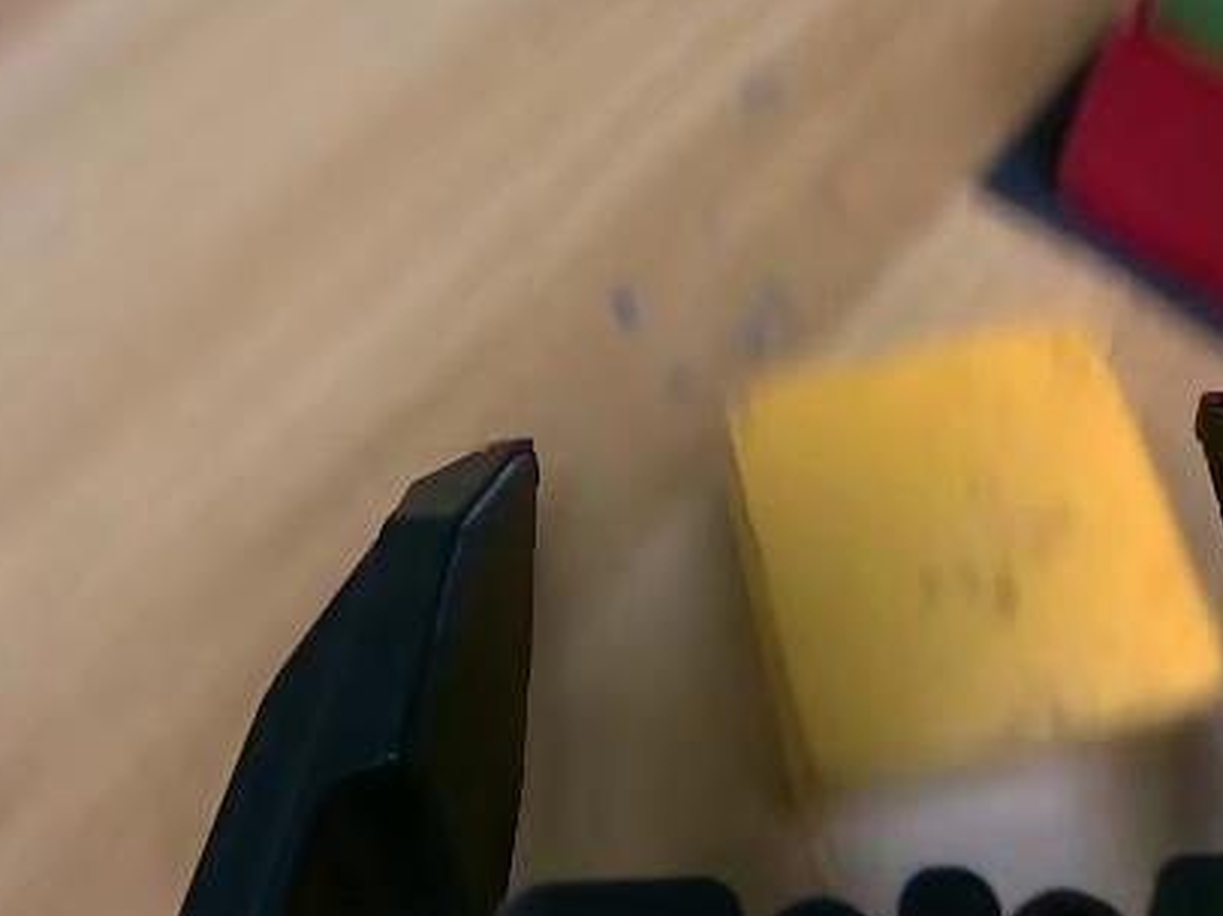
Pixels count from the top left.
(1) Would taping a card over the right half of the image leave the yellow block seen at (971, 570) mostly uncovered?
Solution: no
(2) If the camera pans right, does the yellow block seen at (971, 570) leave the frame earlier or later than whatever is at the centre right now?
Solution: later
